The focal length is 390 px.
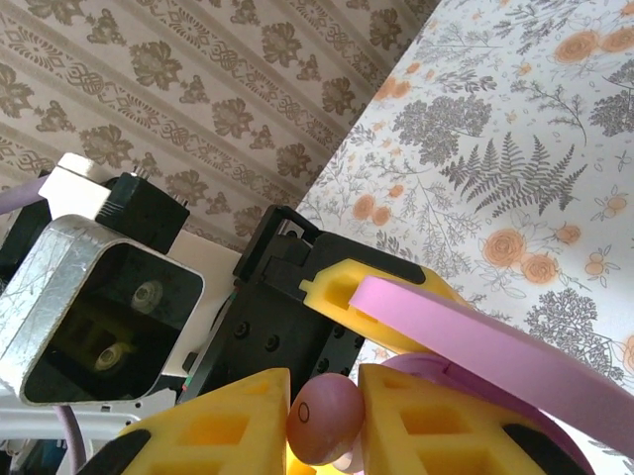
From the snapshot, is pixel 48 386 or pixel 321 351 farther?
pixel 321 351

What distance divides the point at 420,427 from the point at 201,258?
9.6 centimetres

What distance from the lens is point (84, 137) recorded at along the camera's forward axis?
556mm

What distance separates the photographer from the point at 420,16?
69.8 cm

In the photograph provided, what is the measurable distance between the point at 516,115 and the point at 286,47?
0.375 meters

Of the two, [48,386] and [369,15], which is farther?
[369,15]

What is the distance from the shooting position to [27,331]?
0.083 m

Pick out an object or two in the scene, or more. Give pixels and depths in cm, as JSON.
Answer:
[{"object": "pinkish earbud", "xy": [325, 418], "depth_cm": 7.7}]

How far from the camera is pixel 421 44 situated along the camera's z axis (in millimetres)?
613

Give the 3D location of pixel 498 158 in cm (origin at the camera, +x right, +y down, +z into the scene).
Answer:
(20.0, -8.8, 43.0)

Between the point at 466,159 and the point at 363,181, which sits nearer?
the point at 466,159

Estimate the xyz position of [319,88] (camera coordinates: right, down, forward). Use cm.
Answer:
(-0.1, -26.1, 67.8)

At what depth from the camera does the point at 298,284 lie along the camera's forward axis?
0.127m

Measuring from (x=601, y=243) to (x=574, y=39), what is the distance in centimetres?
24.8

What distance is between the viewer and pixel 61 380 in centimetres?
8.9

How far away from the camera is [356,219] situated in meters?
0.558

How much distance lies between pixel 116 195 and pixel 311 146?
2.096 ft

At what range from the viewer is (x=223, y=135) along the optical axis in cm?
64.3
